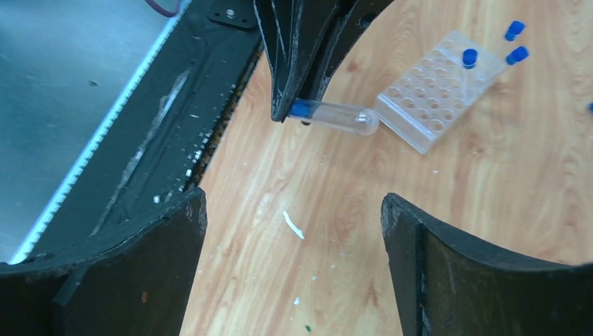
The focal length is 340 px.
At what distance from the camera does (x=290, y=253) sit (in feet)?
1.092

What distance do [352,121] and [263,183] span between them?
0.746ft

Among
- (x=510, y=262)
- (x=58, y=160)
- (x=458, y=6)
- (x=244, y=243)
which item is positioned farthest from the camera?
(x=458, y=6)

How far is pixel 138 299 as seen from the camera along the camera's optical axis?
85 mm

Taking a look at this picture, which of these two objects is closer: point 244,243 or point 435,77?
point 244,243

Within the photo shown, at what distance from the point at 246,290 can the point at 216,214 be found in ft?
0.272

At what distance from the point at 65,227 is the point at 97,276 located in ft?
1.154

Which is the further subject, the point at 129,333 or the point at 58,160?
the point at 58,160

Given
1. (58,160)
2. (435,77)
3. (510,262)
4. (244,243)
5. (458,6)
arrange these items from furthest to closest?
(458,6) → (58,160) → (435,77) → (244,243) → (510,262)

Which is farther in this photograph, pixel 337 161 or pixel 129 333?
pixel 337 161

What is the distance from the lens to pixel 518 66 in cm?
39.8

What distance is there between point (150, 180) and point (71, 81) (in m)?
0.187

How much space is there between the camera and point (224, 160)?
375mm

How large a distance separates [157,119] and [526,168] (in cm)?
41.5

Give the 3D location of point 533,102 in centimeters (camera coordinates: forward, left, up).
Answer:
(37.8, -27.6, 7.6)

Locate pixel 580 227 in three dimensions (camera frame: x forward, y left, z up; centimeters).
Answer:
(32.2, -28.1, -5.9)

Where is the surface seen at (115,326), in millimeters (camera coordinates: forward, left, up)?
(76, 40, -35)

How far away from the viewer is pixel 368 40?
42.8 cm

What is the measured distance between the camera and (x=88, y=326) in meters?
0.068

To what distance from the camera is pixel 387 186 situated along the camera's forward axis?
35.2 cm

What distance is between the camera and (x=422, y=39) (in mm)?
423

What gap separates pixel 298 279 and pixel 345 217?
7.6cm

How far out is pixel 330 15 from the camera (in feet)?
0.508
